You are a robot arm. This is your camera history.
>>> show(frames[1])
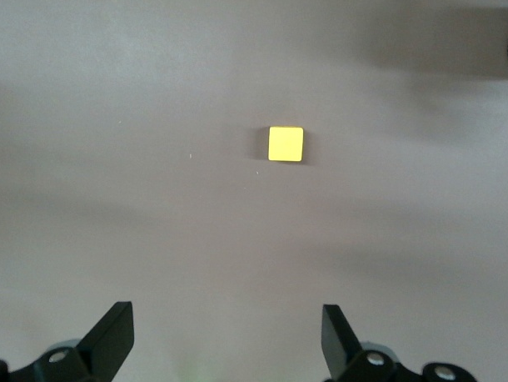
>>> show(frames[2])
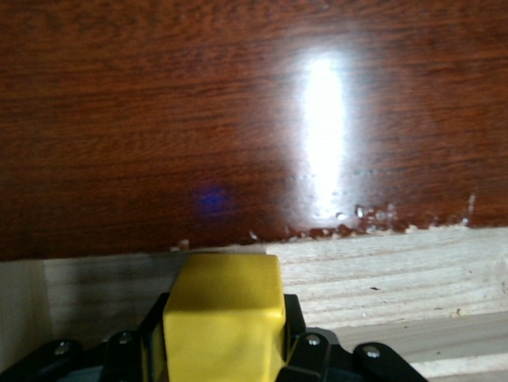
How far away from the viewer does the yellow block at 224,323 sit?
4.9 in
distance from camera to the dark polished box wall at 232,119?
3.8 in
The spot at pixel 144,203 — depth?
3.7 in
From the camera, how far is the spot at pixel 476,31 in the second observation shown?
3.9 in
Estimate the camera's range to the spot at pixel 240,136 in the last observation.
3.8 in
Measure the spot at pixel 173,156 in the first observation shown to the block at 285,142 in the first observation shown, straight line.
7.7 in
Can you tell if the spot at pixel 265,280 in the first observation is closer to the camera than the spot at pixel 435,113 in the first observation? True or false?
False
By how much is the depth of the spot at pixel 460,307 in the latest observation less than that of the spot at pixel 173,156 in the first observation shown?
13.8 in
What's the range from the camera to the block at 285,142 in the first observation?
18.8 in
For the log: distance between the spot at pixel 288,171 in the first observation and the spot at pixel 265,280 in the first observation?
8.1 in
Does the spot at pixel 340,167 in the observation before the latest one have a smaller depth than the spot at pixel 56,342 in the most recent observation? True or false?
False
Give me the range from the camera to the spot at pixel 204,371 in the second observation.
5.1 in
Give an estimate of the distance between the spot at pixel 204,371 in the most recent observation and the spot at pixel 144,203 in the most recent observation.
3.1 in
